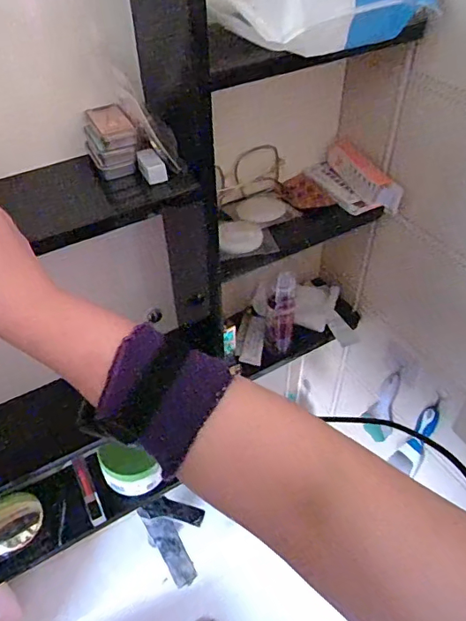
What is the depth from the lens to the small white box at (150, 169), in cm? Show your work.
Edges: (146, 148), (157, 184)
Physical size parallel to the image plane ≈ 3.2 cm
Size in pixels = √((157 - 146)² + (184 - 148)²) = 38 px
Focal length ≈ 490 px
Distance = focal length × physical size / size in pixels = 490 × 3.2 / 38 = 41.3 cm
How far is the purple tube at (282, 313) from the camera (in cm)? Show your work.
Edges: (284, 272), (278, 354)
Physical size parallel to the image plane ≈ 10.2 cm
Size in pixels = √((284 - 278)² + (354 - 272)²) = 82 px
Distance = focal length × physical size / size in pixels = 490 × 10.2 / 82 = 61.0 cm
